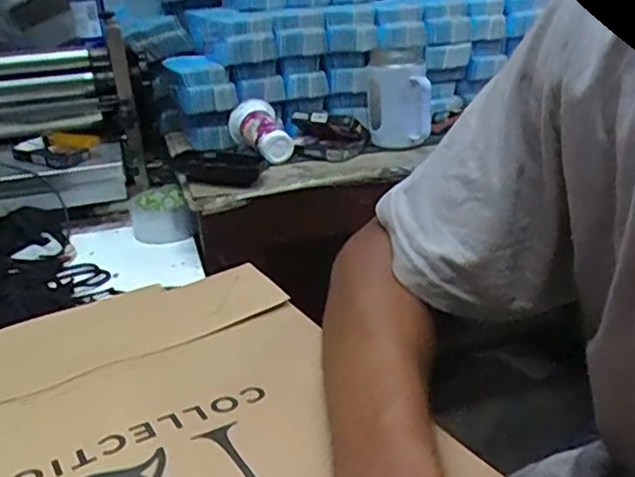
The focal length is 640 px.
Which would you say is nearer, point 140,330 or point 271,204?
point 140,330

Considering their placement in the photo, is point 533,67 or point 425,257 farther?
point 425,257

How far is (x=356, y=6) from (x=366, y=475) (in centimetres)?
90.2

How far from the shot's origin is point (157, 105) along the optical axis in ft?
3.318

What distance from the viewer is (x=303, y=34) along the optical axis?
1.001m

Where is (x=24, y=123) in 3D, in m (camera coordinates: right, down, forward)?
(-0.430, -0.168, 0.933)

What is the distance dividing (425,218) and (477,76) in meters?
0.687

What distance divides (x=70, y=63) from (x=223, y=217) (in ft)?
1.347

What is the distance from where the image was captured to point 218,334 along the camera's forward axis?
0.509m

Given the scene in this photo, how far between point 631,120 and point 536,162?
66 mm

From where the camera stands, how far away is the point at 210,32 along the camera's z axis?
1001mm

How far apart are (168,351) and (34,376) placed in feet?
0.308

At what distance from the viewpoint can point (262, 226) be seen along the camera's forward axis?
731 millimetres

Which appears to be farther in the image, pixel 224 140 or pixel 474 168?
pixel 224 140

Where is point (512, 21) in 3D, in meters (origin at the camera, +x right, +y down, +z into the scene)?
(0.309, -0.344, 1.008)

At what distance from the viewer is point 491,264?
371 mm

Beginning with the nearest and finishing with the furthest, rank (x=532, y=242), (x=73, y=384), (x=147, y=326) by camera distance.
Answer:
(x=532, y=242)
(x=73, y=384)
(x=147, y=326)

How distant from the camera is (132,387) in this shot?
0.469 m

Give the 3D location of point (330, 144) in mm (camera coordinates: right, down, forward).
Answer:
(18, -126, 853)

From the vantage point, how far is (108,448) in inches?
15.18

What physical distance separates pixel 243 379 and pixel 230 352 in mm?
26

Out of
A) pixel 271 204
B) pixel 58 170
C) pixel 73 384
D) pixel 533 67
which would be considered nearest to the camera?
pixel 533 67

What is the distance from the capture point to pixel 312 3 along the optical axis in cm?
102.1
